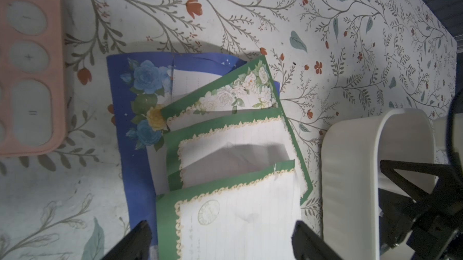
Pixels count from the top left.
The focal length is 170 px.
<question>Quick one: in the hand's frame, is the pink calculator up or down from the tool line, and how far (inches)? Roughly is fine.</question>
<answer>Shift 3 inches up to line up.</answer>
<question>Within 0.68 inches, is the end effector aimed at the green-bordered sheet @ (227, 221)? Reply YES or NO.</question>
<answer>NO.</answer>
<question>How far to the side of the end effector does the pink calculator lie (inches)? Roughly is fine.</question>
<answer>Should be 4 inches to the left.</answer>
